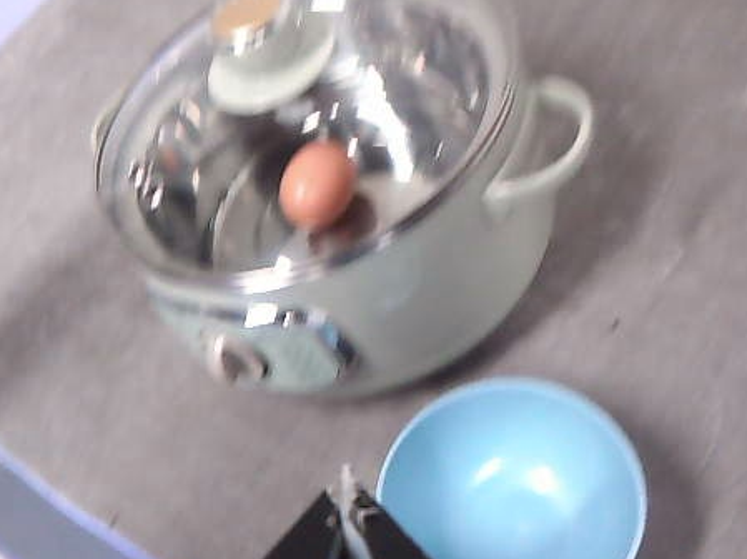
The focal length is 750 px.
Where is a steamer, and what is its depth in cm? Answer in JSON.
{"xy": [366, 298], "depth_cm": 35.6}
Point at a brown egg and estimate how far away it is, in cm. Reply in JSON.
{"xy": [318, 182], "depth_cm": 43.8}
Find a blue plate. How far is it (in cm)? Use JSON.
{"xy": [514, 501], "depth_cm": 38.5}
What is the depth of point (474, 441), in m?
0.389
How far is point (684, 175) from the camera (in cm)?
45.6
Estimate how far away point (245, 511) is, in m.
0.447
